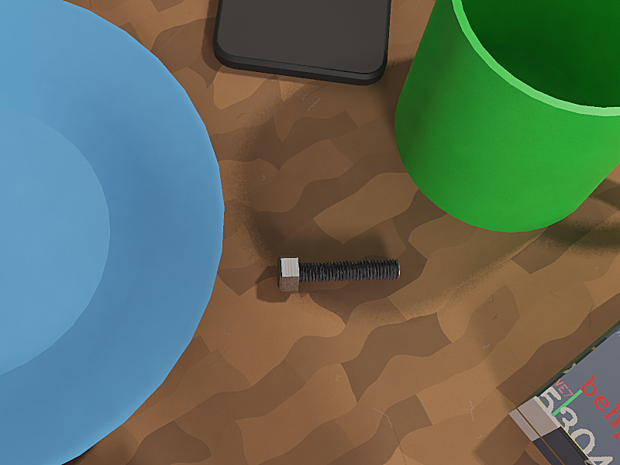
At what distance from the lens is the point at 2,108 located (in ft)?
1.170

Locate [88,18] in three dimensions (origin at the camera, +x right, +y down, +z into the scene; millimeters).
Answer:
(-86, -83, 353)

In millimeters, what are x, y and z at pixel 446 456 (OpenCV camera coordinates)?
(49, 81, 327)

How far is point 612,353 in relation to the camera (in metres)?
0.318

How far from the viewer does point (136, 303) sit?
0.325 metres

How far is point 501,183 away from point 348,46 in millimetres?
96

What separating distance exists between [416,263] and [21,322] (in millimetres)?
149

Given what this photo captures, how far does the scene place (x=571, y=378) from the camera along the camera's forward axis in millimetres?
313

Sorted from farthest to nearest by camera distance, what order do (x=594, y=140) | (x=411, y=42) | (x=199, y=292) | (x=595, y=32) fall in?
1. (x=411, y=42)
2. (x=595, y=32)
3. (x=199, y=292)
4. (x=594, y=140)

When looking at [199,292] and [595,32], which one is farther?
[595,32]

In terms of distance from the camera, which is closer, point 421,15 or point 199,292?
point 199,292

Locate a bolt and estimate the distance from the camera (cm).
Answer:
(332,271), 34.0 cm

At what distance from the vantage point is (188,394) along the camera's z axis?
32.6cm

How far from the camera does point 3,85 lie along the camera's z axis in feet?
1.171

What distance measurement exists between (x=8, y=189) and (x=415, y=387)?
0.558 feet

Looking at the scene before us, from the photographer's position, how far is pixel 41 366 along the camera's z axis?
31.8cm

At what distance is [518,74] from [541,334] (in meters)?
0.114

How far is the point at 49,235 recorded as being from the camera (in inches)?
13.34
